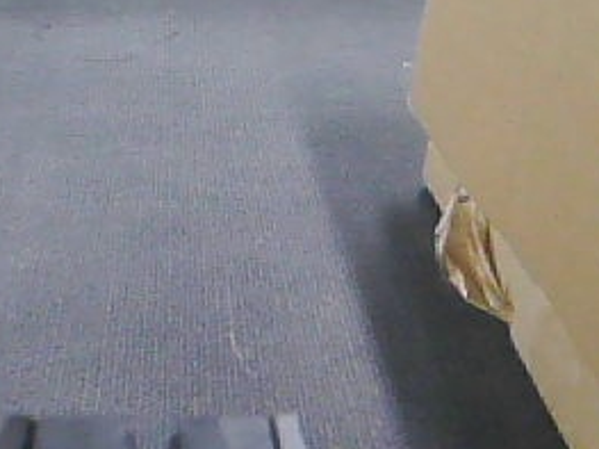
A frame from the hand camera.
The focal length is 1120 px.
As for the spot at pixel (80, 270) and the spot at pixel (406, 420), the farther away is the spot at pixel (80, 270).
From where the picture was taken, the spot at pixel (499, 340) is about 0.454 m away.
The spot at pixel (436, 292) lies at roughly 0.485 m from the camera.
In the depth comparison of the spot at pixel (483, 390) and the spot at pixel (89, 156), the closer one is the spot at pixel (483, 390).
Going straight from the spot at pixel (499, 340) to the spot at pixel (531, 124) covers 0.094 m.
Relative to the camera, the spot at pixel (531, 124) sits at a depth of 0.405 m.
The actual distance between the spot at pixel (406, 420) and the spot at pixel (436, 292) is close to 0.093 m.
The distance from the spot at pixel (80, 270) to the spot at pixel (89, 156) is 0.125 m.
